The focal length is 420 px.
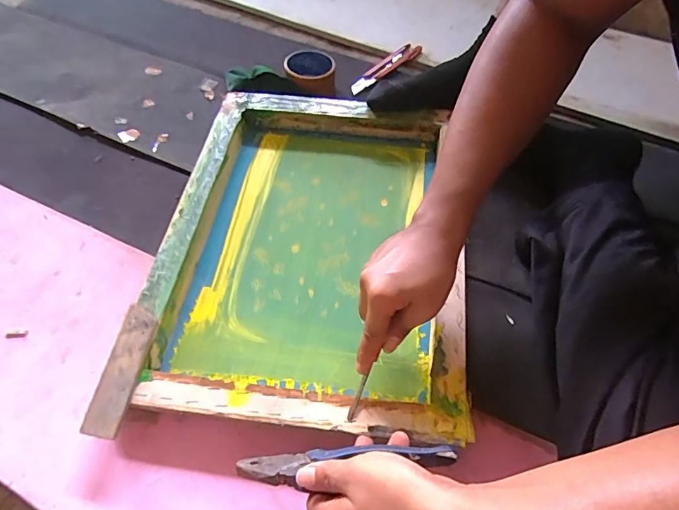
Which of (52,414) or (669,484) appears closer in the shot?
(669,484)

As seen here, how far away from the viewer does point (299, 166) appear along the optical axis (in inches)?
24.65

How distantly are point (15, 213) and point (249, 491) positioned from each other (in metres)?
0.495

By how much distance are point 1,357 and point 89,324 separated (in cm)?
9.2

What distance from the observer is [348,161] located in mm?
627

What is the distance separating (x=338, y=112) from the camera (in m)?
0.625

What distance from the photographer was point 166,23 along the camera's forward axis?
0.804 metres

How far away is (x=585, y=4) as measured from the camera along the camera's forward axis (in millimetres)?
334

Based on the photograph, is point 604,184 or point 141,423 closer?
point 141,423

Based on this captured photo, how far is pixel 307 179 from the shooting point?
2.020 ft

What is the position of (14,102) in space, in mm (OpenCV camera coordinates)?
(-545, -257, 719)

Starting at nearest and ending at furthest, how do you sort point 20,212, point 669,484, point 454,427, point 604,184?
point 669,484, point 454,427, point 604,184, point 20,212

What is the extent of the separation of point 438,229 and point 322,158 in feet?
0.988

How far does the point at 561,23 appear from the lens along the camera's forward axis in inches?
13.62

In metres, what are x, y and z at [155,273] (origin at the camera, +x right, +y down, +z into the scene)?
(-0.218, 0.021, 0.504)

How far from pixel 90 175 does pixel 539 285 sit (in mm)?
650

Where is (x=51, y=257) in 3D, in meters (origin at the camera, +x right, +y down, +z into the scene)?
(-0.376, 0.003, 0.561)

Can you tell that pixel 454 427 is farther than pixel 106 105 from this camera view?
No

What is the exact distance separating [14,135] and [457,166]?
0.703 metres

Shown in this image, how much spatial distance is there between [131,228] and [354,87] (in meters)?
0.414

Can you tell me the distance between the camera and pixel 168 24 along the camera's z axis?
0.803 metres

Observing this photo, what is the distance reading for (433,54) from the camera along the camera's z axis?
0.762 m

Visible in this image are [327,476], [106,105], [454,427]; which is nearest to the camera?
[327,476]
